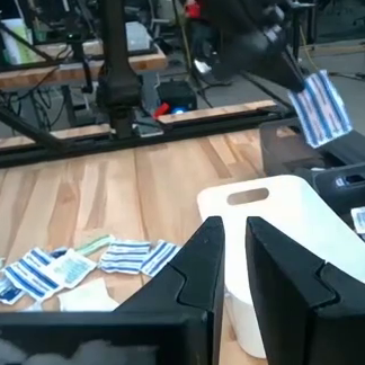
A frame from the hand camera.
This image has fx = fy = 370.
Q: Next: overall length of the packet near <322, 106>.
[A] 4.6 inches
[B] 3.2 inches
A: B
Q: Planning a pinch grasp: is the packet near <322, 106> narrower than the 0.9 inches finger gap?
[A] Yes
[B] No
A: B
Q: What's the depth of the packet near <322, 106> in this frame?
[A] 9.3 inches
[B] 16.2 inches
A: B
